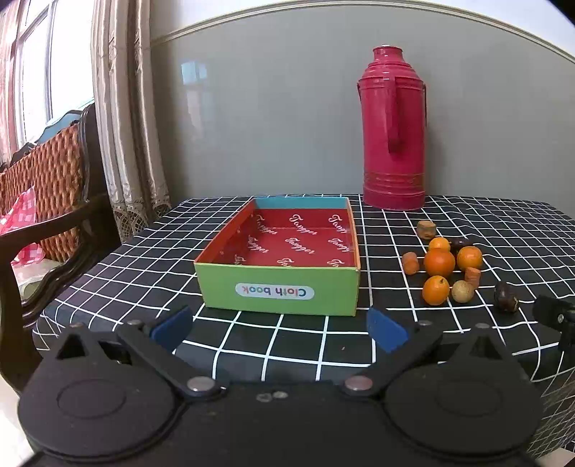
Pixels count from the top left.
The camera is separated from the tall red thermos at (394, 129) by 434 mm.
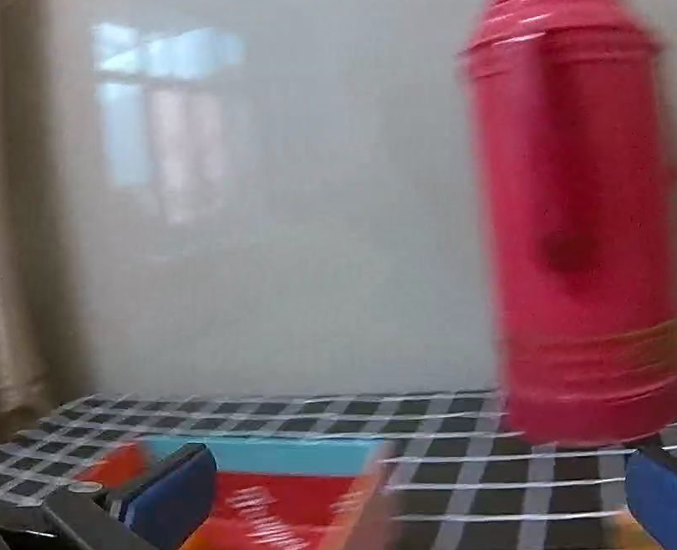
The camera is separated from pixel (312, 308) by 610 mm.
